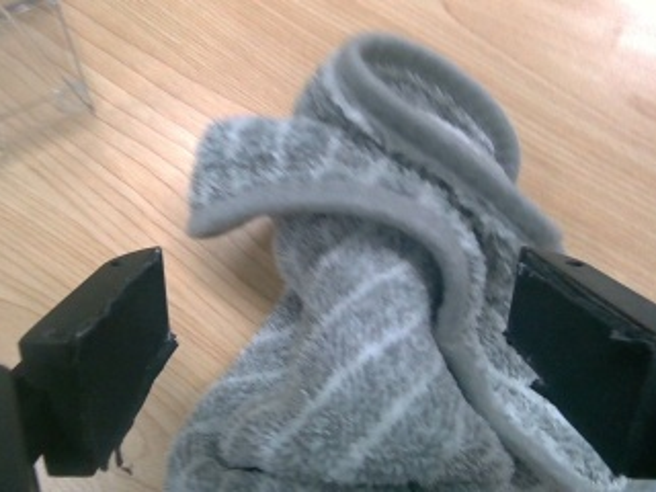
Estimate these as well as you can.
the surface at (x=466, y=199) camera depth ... 128 mm
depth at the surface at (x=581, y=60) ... 200 mm
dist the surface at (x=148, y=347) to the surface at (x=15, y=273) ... 129 mm
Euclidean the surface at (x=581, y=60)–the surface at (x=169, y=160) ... 184 mm
